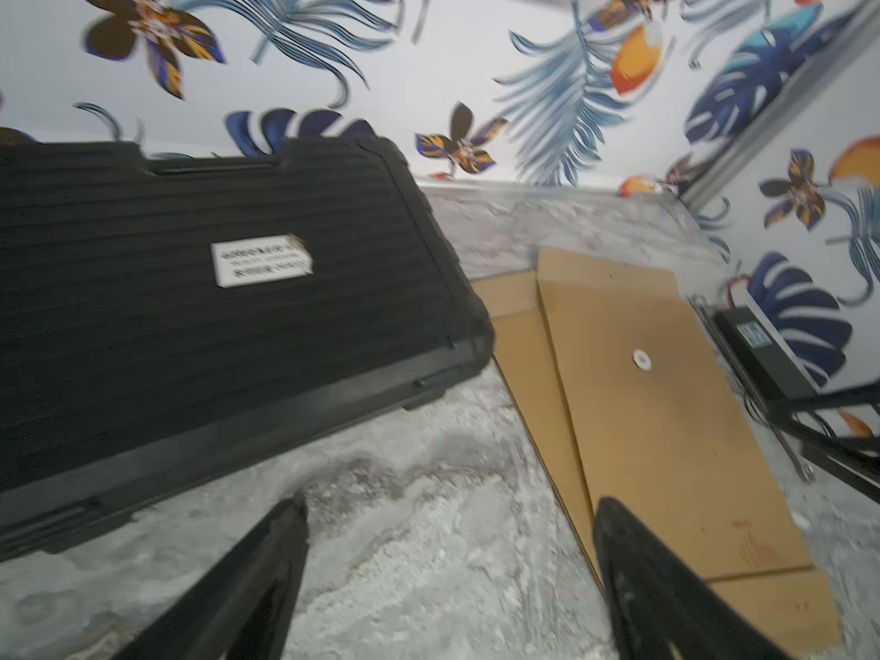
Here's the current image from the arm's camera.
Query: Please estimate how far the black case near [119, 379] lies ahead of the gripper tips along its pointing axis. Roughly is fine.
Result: Approx. 11 centimeters
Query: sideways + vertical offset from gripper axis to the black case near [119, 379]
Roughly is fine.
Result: 19 centimeters to the left, then 4 centimeters down
